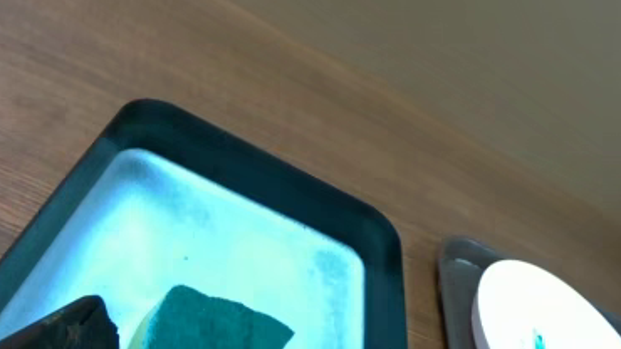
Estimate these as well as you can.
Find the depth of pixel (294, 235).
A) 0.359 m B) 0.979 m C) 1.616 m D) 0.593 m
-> A) 0.359 m
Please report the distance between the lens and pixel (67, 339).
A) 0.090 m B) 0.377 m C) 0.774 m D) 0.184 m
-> A) 0.090 m
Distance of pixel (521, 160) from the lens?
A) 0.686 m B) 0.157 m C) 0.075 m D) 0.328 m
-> A) 0.686 m
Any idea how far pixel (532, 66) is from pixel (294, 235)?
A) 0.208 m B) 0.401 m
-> B) 0.401 m
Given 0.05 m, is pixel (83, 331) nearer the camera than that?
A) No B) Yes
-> A) No
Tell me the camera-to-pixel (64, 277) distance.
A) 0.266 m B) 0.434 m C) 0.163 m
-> A) 0.266 m
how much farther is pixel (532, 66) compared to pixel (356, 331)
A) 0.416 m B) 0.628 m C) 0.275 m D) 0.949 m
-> C) 0.275 m
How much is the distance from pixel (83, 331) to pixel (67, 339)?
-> 0.004 m.
